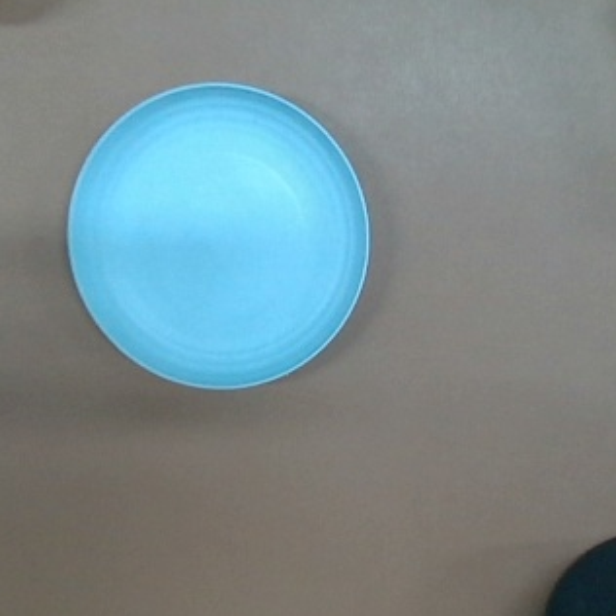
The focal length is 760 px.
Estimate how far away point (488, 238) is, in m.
0.51
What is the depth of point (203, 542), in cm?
59.1
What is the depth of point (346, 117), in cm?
48.8
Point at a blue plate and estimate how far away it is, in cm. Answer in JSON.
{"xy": [219, 219], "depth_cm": 50.9}
